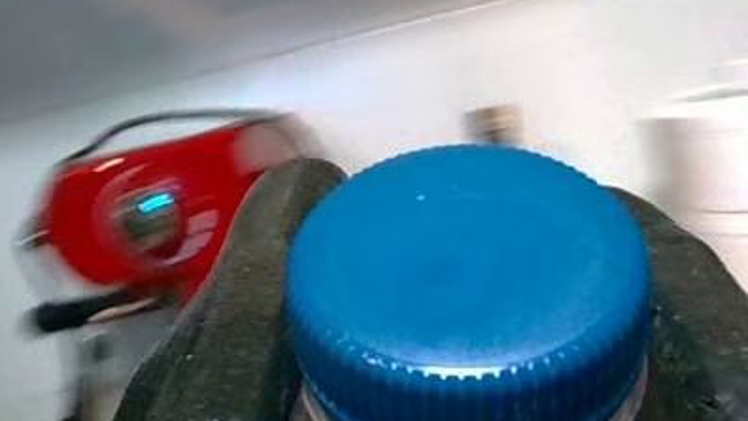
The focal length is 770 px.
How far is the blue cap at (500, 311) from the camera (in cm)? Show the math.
True size: about 2.9 cm
Opposite edges: (289, 311), (646, 311)
Size in pixels = 646 - 289 = 357 px
Depth = focal length * true size / size in pixels = 770 * 2.9 / 357 = 6.3 cm
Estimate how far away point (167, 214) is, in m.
0.543
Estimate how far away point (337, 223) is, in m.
0.068
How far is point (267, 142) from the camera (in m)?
0.589
